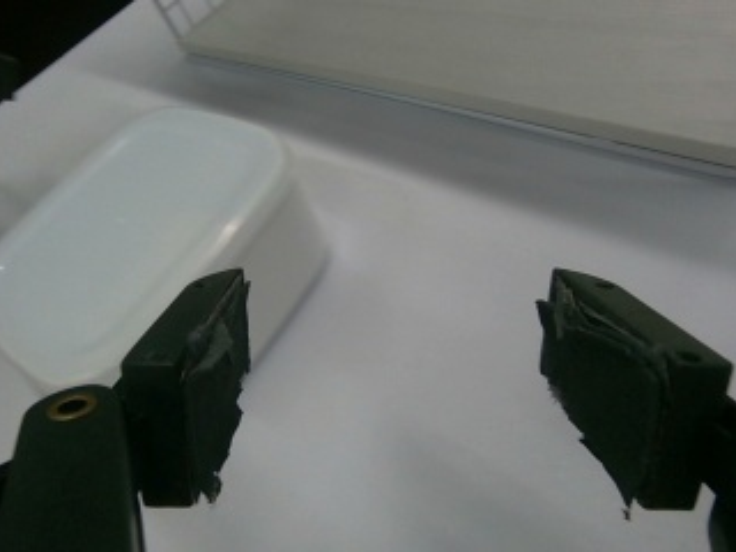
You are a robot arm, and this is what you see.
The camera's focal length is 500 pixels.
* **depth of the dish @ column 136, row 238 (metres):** 0.187
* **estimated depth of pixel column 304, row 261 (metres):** 0.223
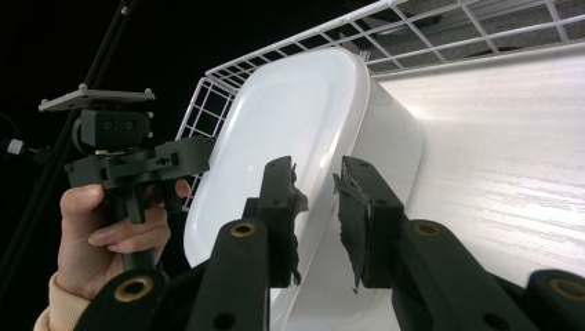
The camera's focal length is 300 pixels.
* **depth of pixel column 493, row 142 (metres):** 0.305
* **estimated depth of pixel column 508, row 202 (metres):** 0.276
